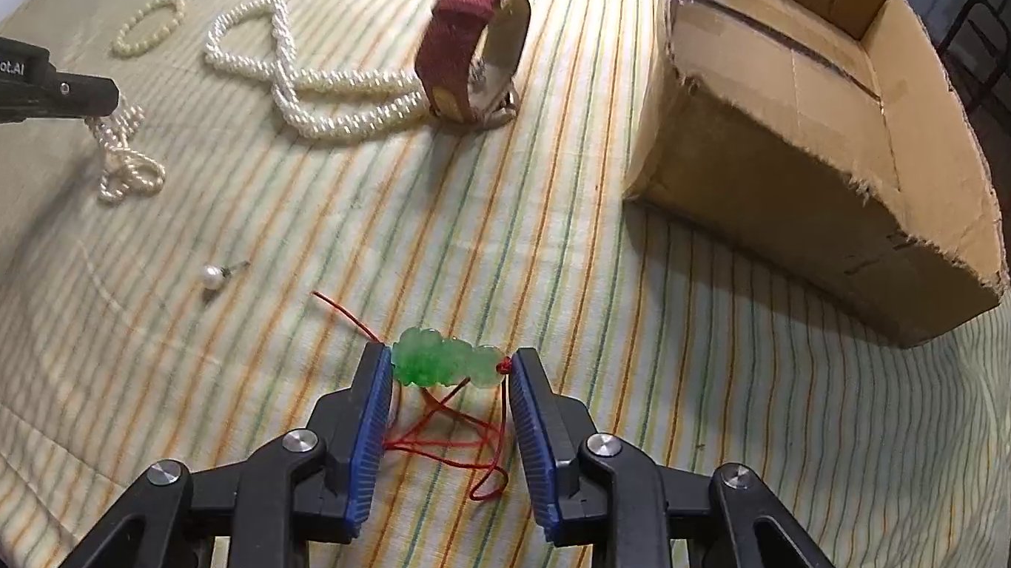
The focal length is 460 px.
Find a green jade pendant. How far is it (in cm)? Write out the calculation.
Position in the image: (426, 359)
Edges: (392, 355), (497, 365)
Size in the image = √((497 - 392)² + (365 - 355)²) = 105 px
Real size ≈ 2.9 cm
Distance = focal length · real size / size in the image = 460 · 2.9 / 105 = 12.7 cm
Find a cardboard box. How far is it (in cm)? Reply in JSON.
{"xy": [804, 126], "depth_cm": 16.8}
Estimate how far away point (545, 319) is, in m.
0.139
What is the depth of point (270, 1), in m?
0.224
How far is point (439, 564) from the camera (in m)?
0.106
